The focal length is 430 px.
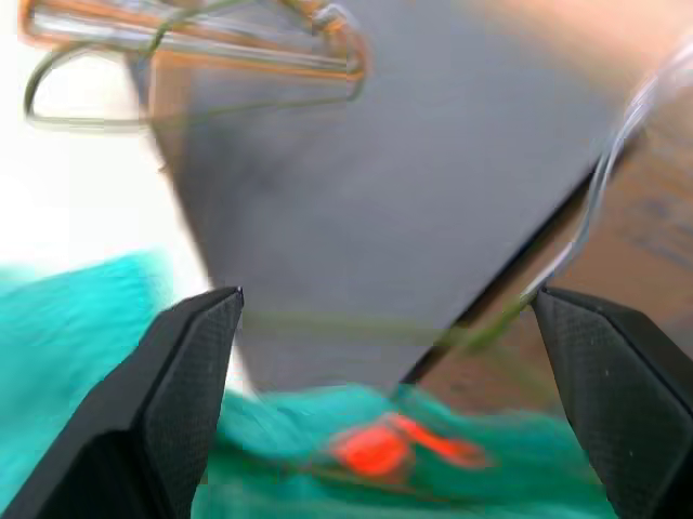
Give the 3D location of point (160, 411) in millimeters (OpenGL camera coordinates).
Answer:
(-27, -23, -63)

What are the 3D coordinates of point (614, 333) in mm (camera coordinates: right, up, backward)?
(48, -13, -76)

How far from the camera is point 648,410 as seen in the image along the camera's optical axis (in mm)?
68

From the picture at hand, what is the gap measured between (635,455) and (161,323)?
86mm

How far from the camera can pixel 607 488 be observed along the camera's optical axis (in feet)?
0.266

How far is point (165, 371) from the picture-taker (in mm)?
67

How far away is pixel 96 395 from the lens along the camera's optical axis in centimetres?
6.3

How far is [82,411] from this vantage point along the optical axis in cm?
6.1

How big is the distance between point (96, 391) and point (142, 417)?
1.0 centimetres

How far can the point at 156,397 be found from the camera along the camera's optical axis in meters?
0.063

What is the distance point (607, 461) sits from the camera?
0.080 meters

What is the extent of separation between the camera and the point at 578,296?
9.2cm

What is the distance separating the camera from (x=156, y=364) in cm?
6.7

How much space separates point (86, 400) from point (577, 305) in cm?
9.1

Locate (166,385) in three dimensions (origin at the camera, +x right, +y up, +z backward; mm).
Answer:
(-27, -19, -65)
